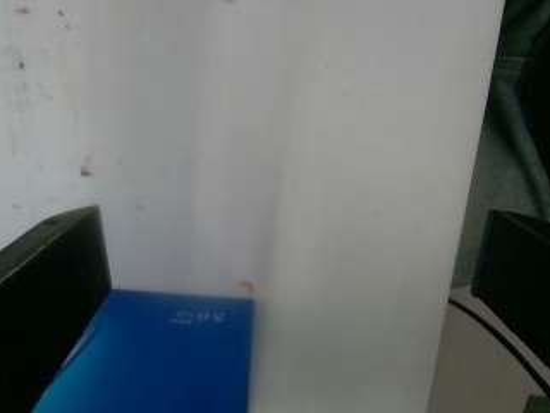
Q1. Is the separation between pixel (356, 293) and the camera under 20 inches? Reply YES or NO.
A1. YES

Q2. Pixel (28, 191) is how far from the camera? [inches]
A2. approximately 9.8 inches

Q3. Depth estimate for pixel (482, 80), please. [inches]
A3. approximately 9.4 inches

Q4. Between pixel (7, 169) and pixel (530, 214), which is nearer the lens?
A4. pixel (7, 169)

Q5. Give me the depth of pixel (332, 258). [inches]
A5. approximately 10.5 inches

